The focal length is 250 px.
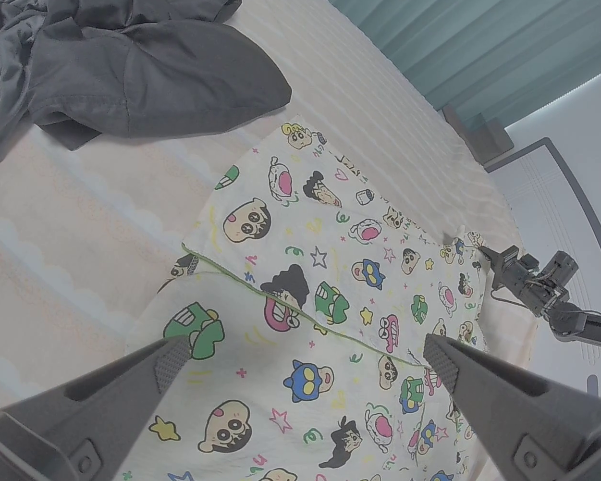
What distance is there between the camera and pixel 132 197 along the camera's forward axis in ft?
0.602

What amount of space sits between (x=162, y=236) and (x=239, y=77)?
0.203 metres

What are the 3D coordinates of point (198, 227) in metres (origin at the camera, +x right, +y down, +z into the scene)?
(-0.088, -0.010, 0.206)

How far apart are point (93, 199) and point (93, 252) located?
0.044 metres

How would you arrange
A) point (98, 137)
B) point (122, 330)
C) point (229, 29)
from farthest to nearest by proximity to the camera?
point (229, 29) → point (98, 137) → point (122, 330)

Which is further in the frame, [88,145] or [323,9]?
[323,9]

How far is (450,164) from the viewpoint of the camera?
79.4 centimetres

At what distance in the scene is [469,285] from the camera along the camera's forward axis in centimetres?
46.9

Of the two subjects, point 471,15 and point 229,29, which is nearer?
point 229,29

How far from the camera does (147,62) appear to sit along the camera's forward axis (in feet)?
0.549

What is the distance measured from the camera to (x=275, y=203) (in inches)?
10.45

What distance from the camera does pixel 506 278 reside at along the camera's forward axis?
1.410 feet

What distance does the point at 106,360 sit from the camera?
0.139m

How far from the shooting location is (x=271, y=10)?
0.436 m

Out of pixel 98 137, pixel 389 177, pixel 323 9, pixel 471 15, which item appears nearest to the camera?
pixel 98 137

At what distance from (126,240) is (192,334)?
0.089m

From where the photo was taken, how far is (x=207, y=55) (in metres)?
0.224

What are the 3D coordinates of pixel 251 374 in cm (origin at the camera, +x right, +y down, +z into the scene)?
(-4.1, 11.1, 19.3)

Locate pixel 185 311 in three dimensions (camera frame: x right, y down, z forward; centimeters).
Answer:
(-8.5, 5.3, 17.3)

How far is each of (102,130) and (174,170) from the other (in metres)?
0.074

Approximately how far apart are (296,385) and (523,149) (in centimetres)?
167.3

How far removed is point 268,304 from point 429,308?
301 mm

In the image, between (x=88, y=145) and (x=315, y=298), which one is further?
(x=315, y=298)
